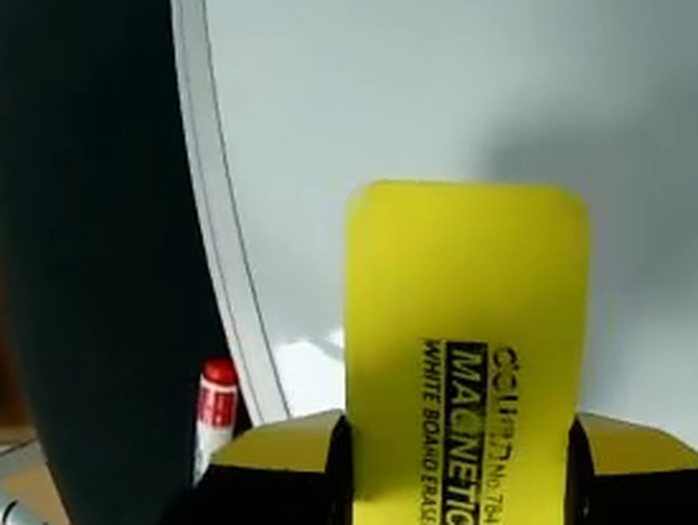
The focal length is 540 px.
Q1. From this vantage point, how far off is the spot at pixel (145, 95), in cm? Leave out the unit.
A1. 22.7

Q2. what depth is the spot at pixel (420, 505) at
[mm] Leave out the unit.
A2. 99

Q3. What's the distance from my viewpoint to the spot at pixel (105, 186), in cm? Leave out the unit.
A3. 23.6

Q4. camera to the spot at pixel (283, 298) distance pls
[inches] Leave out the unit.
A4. 8.3

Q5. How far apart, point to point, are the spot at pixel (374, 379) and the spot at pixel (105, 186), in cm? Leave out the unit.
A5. 19.2

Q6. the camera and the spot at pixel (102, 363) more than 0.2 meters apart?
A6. Yes

